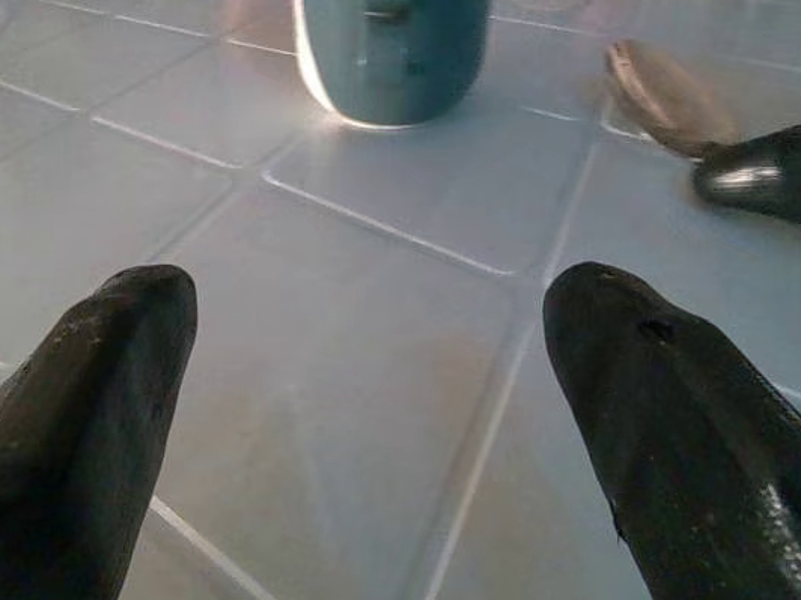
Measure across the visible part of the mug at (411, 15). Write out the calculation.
True span ≈ 7.1 cm
Edges: (294, 15), (488, 15)
Apparent span = 488 − 294 = 194 px
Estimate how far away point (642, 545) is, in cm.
7.2
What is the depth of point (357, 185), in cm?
21.4
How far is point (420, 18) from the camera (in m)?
0.201
